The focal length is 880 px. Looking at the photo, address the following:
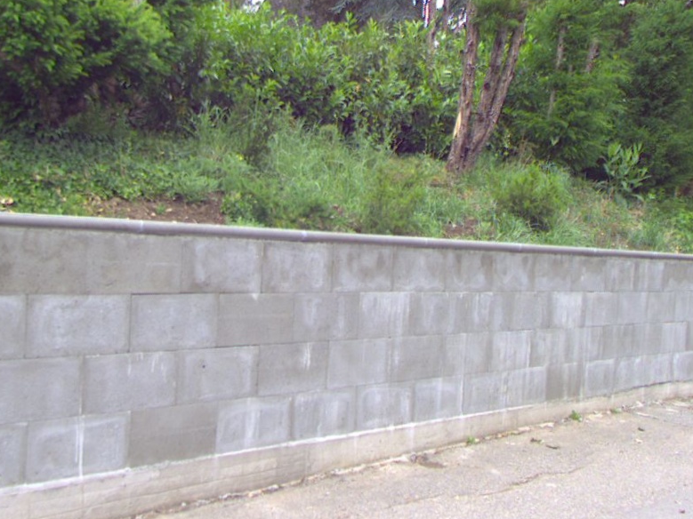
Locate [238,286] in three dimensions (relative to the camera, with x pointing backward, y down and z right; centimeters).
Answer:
(-425, 13, -53)

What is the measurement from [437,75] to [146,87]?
4.45 meters

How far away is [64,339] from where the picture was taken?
3.57 m

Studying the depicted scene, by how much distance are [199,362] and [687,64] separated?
11.1m

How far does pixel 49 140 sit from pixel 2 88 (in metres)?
0.52

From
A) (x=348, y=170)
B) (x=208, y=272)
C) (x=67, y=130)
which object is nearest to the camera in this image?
(x=208, y=272)

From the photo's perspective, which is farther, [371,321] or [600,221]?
[600,221]

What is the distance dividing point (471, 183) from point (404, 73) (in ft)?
7.34

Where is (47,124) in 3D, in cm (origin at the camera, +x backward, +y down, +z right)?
(-625, -95, -218)

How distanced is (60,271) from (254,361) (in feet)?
3.80

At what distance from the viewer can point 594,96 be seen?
38.0 ft

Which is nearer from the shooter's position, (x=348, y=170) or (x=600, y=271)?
(x=600, y=271)

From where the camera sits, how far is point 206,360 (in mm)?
4130

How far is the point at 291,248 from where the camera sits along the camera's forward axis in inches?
176

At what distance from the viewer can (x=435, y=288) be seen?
5363 millimetres

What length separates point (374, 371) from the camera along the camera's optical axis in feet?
16.4

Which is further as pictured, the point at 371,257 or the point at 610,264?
the point at 610,264

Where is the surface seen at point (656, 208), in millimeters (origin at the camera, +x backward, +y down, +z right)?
(-12362, -663, 4115)

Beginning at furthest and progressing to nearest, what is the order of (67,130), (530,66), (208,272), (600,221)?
(530,66)
(600,221)
(67,130)
(208,272)

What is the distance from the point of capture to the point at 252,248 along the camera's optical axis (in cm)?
430

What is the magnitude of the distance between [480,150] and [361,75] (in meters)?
1.74

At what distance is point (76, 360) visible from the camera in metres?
3.58

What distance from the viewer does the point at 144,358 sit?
386 cm
